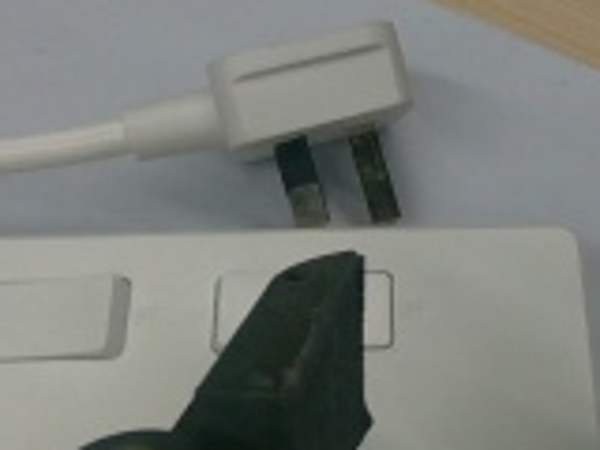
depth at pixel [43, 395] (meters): 0.141
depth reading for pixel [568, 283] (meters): 0.135
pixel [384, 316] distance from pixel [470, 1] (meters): 0.119
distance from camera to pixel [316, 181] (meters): 0.160
